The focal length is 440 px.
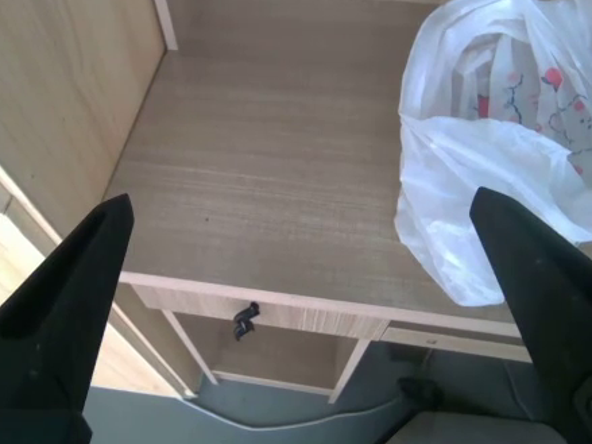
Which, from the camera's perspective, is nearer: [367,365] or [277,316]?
[277,316]

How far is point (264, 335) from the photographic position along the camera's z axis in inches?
37.88

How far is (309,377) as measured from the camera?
0.925 m

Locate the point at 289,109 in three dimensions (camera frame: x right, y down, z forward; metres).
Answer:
(-0.010, -0.129, 0.526)

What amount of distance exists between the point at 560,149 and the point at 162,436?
0.915m

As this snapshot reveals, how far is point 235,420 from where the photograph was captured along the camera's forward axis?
3.182 ft

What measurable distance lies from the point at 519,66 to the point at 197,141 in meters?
0.381

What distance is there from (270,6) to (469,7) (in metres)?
0.269

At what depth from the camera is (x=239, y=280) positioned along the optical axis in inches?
16.10

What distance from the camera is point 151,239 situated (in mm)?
428

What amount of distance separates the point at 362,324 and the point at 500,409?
0.697m

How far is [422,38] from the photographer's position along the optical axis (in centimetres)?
46.6

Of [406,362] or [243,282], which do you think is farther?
[406,362]

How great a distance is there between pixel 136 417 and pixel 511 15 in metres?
0.991

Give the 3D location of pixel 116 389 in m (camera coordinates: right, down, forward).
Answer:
(-0.372, 0.346, 0.899)

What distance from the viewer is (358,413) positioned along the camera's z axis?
0.984 meters

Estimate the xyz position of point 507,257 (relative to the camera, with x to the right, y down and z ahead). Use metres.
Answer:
(0.050, 0.009, 0.113)

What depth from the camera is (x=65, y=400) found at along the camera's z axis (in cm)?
8.5

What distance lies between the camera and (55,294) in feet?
0.286

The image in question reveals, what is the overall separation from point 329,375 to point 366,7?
67.8 centimetres

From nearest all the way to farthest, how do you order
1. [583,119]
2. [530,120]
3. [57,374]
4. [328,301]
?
[57,374]
[328,301]
[583,119]
[530,120]

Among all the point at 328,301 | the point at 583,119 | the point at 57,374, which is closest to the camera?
the point at 57,374
